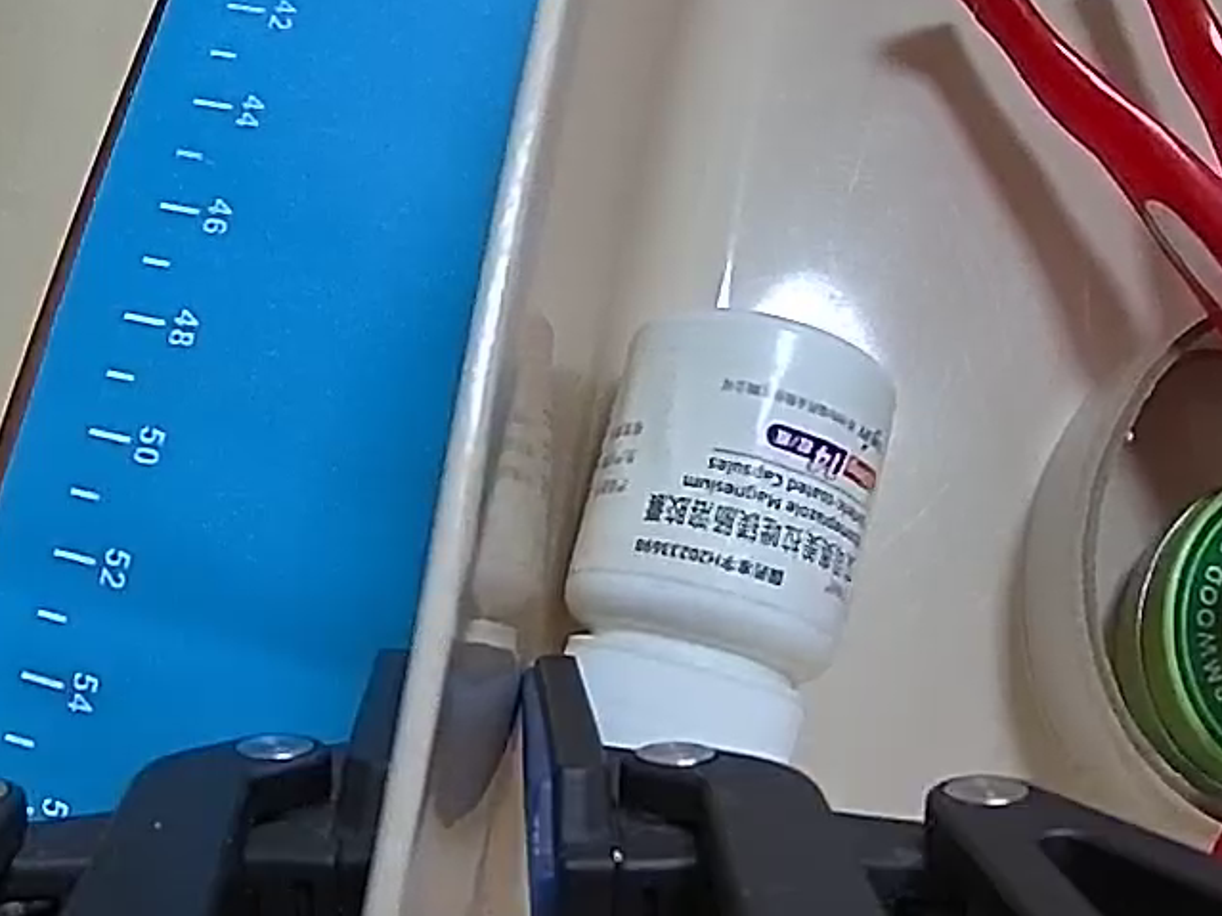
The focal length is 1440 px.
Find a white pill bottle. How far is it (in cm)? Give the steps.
Location: (739, 471)
Edges: (588, 504), (857, 571)
Size in the image = √((857 - 588)² + (571 - 504)²) = 277 px
True size ≈ 3.7 cm
Depth = focal length · true size / size in the image = 1440 · 3.7 / 277 = 19.2 cm
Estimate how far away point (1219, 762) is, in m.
0.181
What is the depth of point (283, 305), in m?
0.227
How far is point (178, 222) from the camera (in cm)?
23.3
